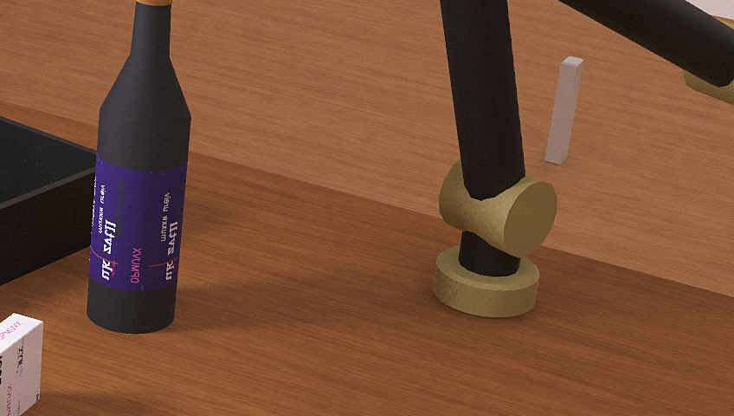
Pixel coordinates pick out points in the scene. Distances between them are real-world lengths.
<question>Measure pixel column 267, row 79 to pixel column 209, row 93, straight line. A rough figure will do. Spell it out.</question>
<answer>twenty-one centimetres</answer>
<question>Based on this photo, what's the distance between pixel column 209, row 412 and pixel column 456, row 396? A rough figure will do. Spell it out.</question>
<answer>twenty-one centimetres</answer>
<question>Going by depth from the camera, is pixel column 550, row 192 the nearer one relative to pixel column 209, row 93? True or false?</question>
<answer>true</answer>
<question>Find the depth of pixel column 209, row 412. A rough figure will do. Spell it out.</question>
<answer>one hundred forty-four centimetres</answer>
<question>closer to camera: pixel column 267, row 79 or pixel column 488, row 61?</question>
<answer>pixel column 488, row 61</answer>
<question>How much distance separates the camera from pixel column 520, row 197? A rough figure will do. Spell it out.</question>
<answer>one hundred sixty-one centimetres</answer>
